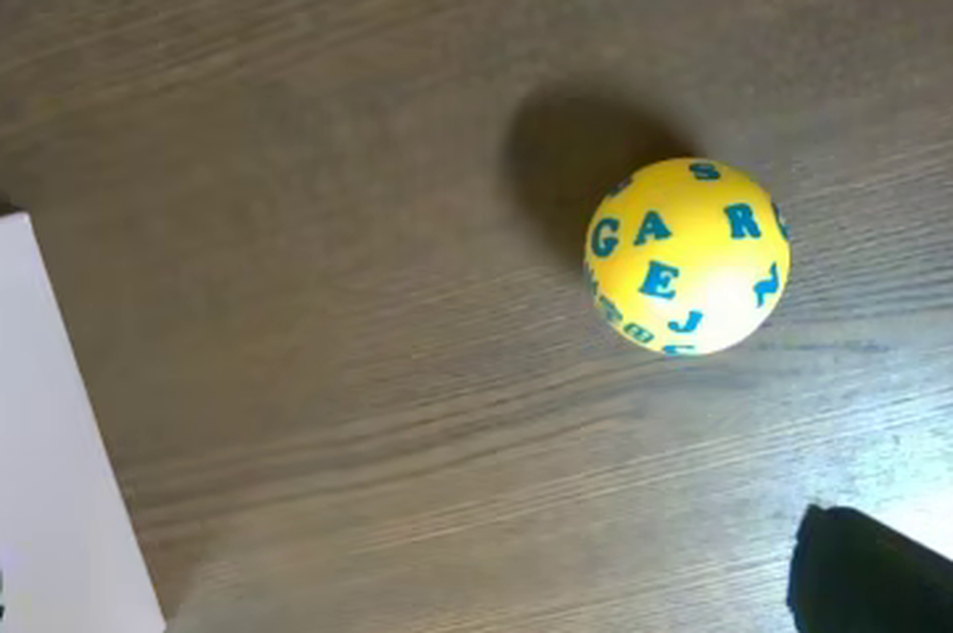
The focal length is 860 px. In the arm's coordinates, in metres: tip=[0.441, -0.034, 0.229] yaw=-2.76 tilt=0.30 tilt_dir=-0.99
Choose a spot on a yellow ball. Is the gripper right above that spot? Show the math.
Yellow ball: pixel (690, 259)
Going straight down, the gripper lands at: (445, 243)
Error right in the image ≈ 0.076 m
Error up in the image ≈ 0.005 m
Image right, in the arm's axes = (cos(yaw), sin(yaw)) = (cos(-2.76), sin(-2.76)) = (-0.928, -0.372)
Image up, in the arm's axes = (-sin(yaw), cos(yaw)) = (0.372, -0.928)
Move = error right × image right + error up × image up = 0.076 × (-0.928, -0.372) + 0.005 × (0.372, -0.928) = (-0.069, -0.033) m
New position = tip + move = (0.441, -0.034) + (-0.069, -0.033) = (0.372, -0.067) m
Length of the move = √((-0.069)² + (-0.033)²) = 0.076 m
Lined up (within 0.02 m)? 0.076 ≥ 0.02, so no
